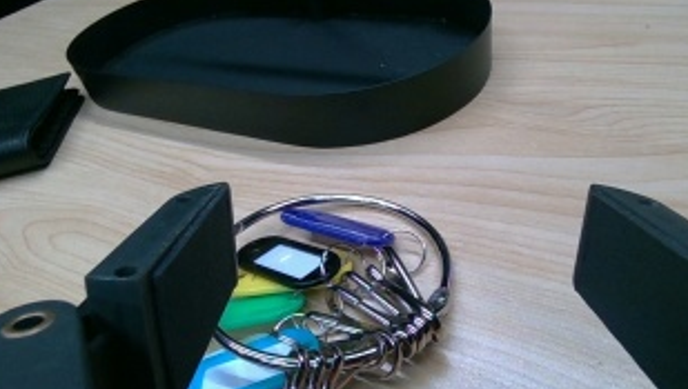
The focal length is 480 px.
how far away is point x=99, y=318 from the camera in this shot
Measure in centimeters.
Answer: 6.9 centimeters.
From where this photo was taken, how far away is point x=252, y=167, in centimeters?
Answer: 23.7 centimeters.
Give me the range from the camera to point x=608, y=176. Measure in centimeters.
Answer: 18.7 centimeters.
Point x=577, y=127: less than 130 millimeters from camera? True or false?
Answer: False.
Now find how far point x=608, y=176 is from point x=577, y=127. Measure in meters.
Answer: 0.035 meters.
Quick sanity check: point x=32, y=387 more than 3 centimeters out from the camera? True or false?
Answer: True.
